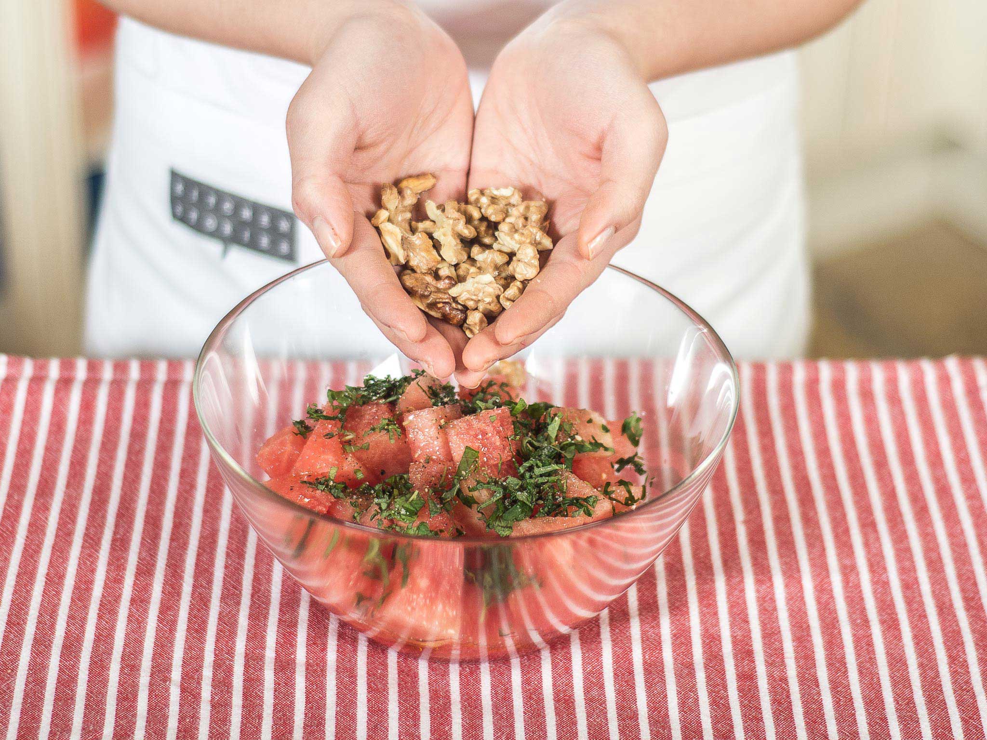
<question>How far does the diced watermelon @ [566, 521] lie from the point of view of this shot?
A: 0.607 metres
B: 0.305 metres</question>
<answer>A</answer>
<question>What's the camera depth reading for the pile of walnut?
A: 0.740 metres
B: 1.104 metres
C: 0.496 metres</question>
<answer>A</answer>
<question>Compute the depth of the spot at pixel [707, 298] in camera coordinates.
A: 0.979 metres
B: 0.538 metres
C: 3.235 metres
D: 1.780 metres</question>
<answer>A</answer>
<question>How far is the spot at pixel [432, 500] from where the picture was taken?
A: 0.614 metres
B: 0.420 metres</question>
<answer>A</answer>
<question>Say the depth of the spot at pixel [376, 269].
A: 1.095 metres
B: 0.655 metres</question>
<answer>B</answer>
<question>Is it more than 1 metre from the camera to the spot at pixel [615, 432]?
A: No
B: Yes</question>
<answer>A</answer>
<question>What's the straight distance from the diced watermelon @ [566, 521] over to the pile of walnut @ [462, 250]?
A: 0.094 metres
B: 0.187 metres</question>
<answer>B</answer>
